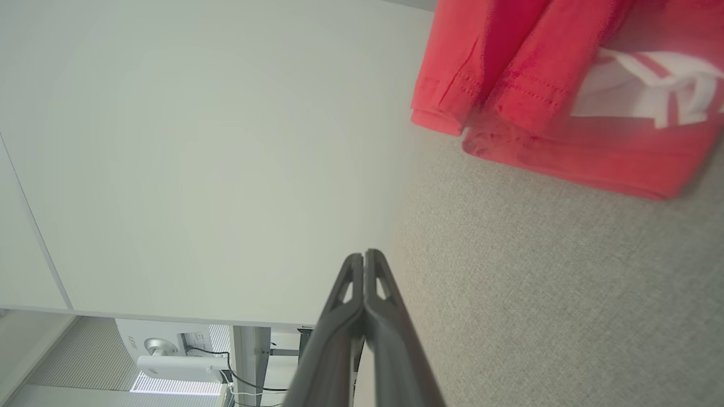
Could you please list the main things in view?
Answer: Red fabric, grey surface, gripper, white panels, monitor, cables
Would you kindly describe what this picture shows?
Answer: A gripper points over a grey surface with red fabric on it, beside a large white panel, with what looks like a monitor and some cables in the background.
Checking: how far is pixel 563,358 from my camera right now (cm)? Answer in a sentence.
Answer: The distance from the camera to pixel 563,358 is 16.2 centimeters.
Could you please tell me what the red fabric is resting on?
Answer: The red fabric is resting on a grey, textured surface.
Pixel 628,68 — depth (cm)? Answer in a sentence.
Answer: The distance between the lens and pixel 628,68 is 11.8 centimeters.
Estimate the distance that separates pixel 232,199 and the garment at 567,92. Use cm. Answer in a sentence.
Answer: From pixel 232,199 to the garment at 567,92 it is 84.9 centimeters.
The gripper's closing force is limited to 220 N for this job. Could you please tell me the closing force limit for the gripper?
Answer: 220 N
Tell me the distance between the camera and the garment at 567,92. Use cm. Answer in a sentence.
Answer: The picture puts the garment at 567,92 at a depth of 12.6 centimeters.
